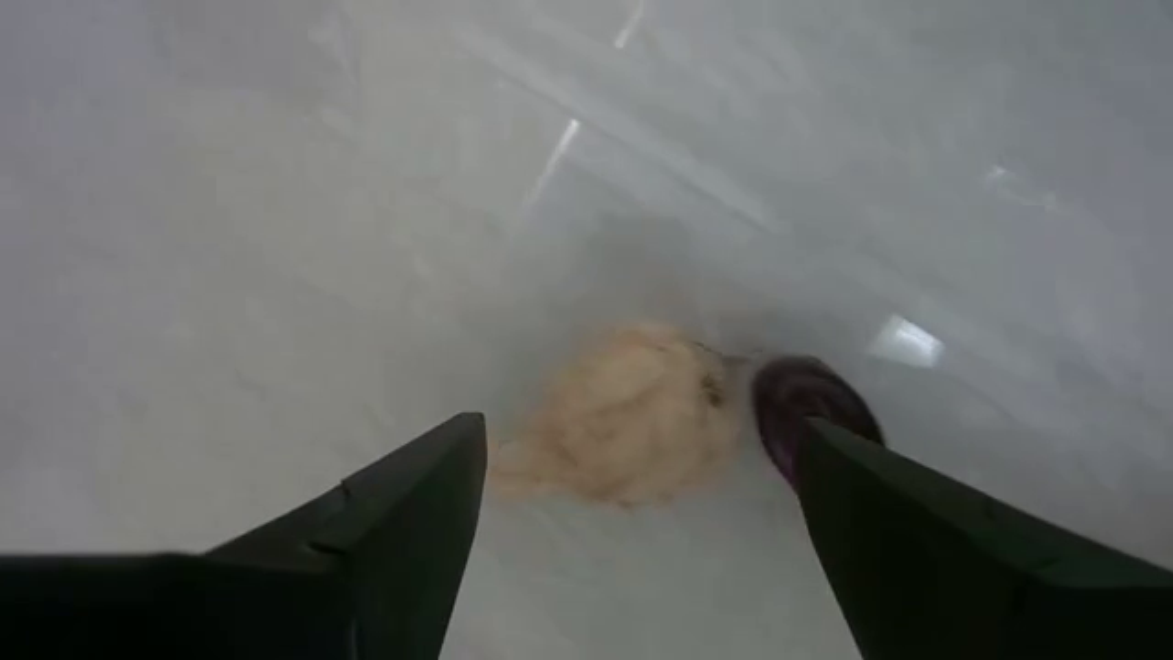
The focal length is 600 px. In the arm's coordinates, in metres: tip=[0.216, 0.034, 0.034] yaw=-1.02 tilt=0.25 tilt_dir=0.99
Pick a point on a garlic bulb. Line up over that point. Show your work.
Garlic bulb: pixel (616, 420)
Going straight down, the gripper lands at: (645, 423)
Offset right in the image: about -0.005 m
Offset up in the image: about 0.000 m
Image right, in the arm's axes = (cos(yaw), sin(yaw)) = (cos(-1.02), sin(-1.02)) = (0.523, -0.852)
Image up, in the arm's axes = (-sin(yaw), cos(yaw)) = (0.852, 0.523)
Move = offset right * image right + offset up * image up = -0.005 * (0.523, -0.852) + 0.000 * (0.852, 0.523) = (-0.003, 0.004) m
Goal = tip + move = (0.216, 0.034) + (-0.003, 0.004) = (0.213, 0.038) m
Length of the move = sqrt((-0.003)^2 + 0.004^2) = 0.005 m
Lined up already (within 0.02 m)? 0.005 < 0.02, so yes
